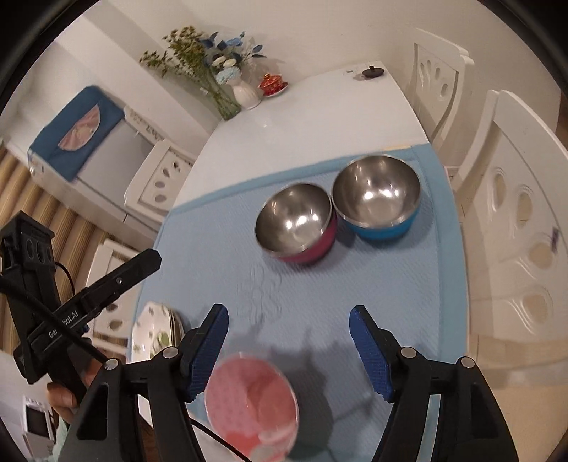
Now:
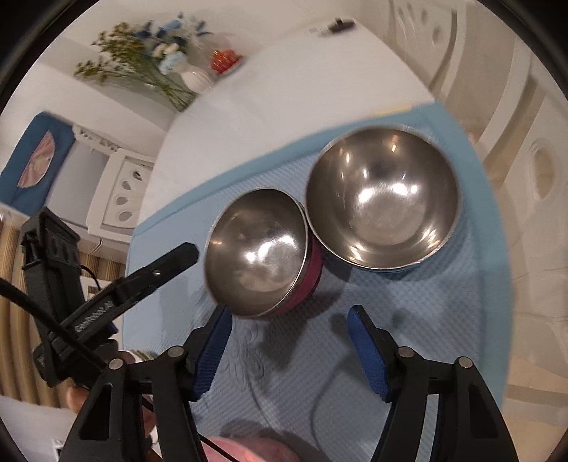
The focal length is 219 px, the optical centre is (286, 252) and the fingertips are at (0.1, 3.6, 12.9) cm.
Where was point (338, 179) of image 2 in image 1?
[353, 183]
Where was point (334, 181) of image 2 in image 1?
[350, 184]
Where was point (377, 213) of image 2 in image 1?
[373, 206]
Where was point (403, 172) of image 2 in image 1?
[391, 183]
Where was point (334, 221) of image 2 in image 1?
[347, 207]
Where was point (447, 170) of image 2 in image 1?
[417, 182]
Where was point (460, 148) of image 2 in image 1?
[436, 174]
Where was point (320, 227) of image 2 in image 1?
[340, 209]
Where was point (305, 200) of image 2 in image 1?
[332, 193]
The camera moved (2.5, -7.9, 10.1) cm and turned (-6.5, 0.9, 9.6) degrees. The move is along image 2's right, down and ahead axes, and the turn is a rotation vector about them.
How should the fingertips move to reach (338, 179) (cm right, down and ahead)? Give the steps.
Same point in image 1: (353, 183)
Lens distortion: too large to triangulate
Estimated depth ~ 17.3 cm
Right of the camera ~ 4.4 cm
Down from the camera ~ -6.1 cm
Offset = (right, down, depth) - fingertips = (4.4, -6.1, 17.3) - (0.1, 3.6, 12.9) = (4.3, -9.7, 4.4) cm
Between the fingers? no
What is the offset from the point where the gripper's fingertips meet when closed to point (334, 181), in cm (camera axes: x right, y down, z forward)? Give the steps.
Same point in image 1: (350, 184)
Lens distortion: too large to triangulate
Estimated depth ~ 17.3 cm
Right of the camera ~ 4.0 cm
Down from the camera ~ -5.9 cm
Offset = (right, down, depth) - fingertips = (4.0, -5.9, 17.3) - (0.1, 3.6, 12.9) = (3.9, -9.5, 4.4) cm
Between the fingers? no
